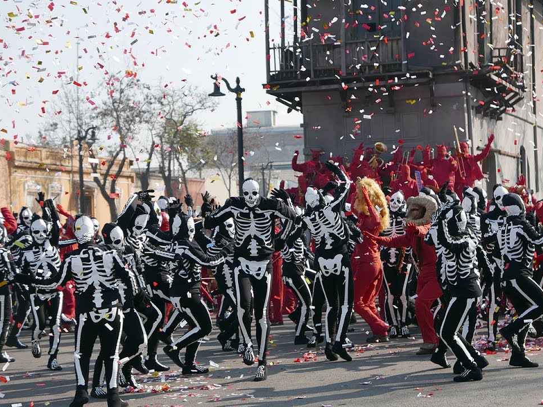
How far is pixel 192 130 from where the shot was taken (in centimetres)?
4174

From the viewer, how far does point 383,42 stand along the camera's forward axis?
22166 millimetres

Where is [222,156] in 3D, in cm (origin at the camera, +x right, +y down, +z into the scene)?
(-362, -346, 6005)

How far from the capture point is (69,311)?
47.6 feet

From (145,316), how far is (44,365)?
215 centimetres

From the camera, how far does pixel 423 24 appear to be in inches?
906

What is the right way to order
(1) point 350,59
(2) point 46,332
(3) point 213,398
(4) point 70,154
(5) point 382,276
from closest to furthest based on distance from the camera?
(3) point 213,398 < (5) point 382,276 < (2) point 46,332 < (1) point 350,59 < (4) point 70,154

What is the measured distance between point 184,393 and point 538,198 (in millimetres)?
27429

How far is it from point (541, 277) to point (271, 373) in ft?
15.6

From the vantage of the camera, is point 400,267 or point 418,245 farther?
point 400,267

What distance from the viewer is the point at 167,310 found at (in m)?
11.9

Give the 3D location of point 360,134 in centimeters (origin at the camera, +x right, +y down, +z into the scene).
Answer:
(259, -200, 2376)

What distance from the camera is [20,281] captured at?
8806mm

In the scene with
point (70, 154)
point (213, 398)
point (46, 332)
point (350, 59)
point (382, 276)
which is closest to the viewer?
point (213, 398)

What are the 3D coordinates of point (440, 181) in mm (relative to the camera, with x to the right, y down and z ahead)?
(3442, -456, 16588)

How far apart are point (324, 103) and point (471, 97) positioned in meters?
4.27

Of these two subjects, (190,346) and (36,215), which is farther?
(36,215)

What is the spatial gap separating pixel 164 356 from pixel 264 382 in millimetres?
2658

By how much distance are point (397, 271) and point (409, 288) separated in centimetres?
82

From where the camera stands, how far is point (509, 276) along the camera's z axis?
353 inches

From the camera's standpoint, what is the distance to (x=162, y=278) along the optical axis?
9756 millimetres

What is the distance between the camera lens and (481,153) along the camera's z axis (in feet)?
52.9

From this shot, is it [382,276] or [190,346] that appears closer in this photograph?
[190,346]
